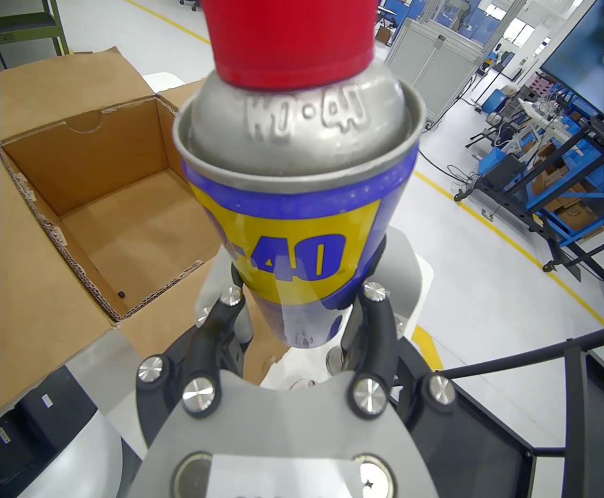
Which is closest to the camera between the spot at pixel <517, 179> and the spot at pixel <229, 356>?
the spot at pixel <229, 356>
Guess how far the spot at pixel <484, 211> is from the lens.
roughly 2036mm
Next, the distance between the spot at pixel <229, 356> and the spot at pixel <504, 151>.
roughly 3817mm
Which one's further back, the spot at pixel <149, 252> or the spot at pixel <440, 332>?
the spot at pixel <440, 332>
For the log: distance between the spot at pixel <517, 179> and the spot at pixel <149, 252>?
roughly 2916mm
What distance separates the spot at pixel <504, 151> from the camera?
roughly 2577mm
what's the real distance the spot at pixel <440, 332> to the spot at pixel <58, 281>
roughly 1498mm
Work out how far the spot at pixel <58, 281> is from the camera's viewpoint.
roughly 187mm
